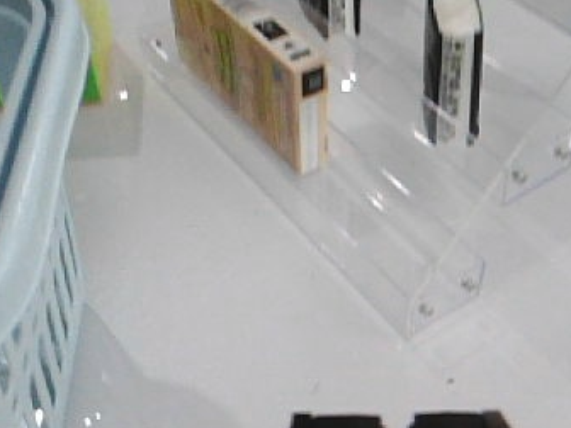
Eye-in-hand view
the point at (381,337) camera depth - 45.0 cm
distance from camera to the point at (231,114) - 57.9 cm
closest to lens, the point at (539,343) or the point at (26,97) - The point at (26,97)
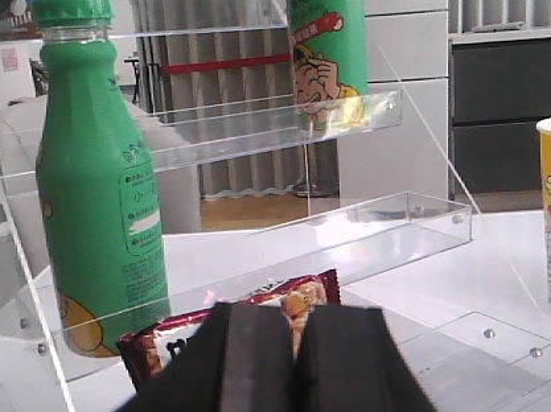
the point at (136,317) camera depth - 37.9 cm
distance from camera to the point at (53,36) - 35.1 cm
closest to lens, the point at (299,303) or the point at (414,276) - The point at (299,303)
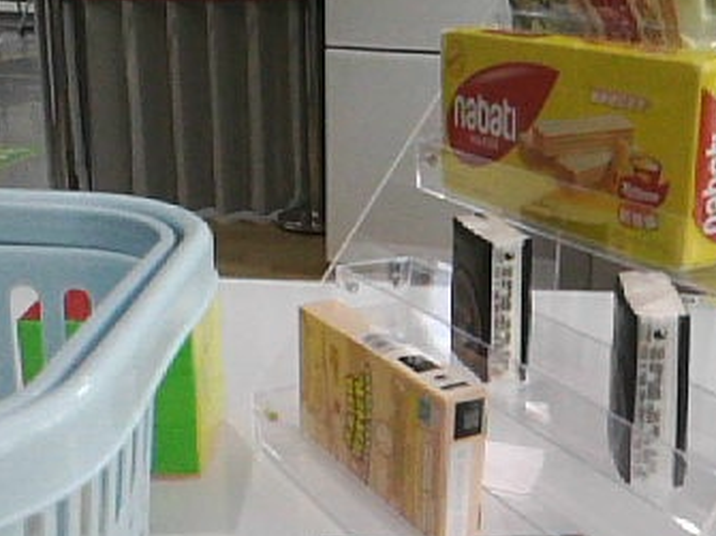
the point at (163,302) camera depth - 29.2 cm
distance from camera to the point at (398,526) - 52.1 cm
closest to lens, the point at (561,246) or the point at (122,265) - The point at (122,265)
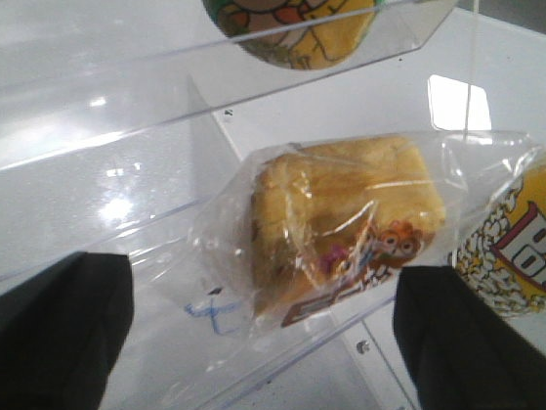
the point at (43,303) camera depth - 8.5 cm
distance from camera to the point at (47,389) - 6.9 cm
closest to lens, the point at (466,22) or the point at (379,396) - The point at (379,396)
